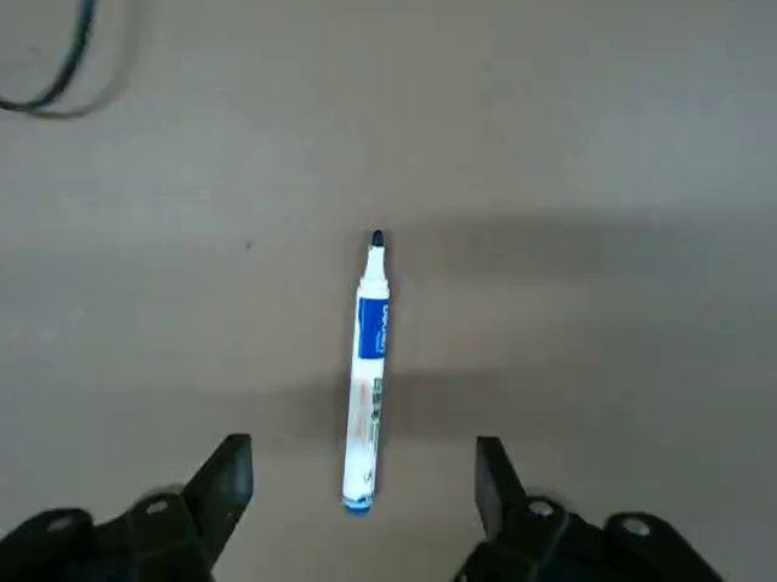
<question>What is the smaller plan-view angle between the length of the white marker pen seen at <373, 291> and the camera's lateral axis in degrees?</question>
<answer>86 degrees</answer>
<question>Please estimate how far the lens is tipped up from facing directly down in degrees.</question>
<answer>8 degrees</answer>
